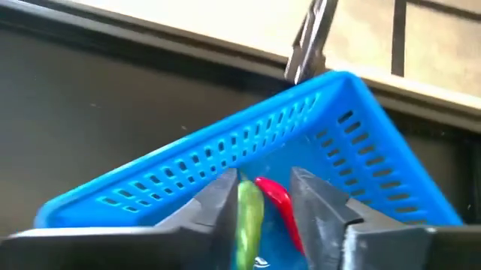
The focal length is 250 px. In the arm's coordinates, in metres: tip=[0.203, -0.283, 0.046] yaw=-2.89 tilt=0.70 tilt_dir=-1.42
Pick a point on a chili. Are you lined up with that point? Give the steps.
Chili: at (276, 196)
Where the gripper would land if it went straight down: (257, 188)
Error right in the picture ≈ 0.012 m
Error up in the picture ≈ -0.005 m
Picture right, in the arm's axes = (cos(yaw), sin(yaw)) = (cos(-2.89), sin(-2.89)) = (-0.969, -0.249)
Picture up, in the arm's axes = (-sin(yaw), cos(yaw)) = (0.249, -0.969)
Move = error right × picture right + error up × picture up = 0.012 × (-0.969, -0.249) + (-0.005) × (0.249, -0.969) = (-0.013, 0.002) m
Target = tip + move = (0.203, -0.283) + (-0.013, 0.002) = (0.190, -0.281) m
Distance to move = √((-0.013)² + 0.002²) = 0.013 m
Lined up (within 0.02 m)? 0.013 < 0.02, so yes
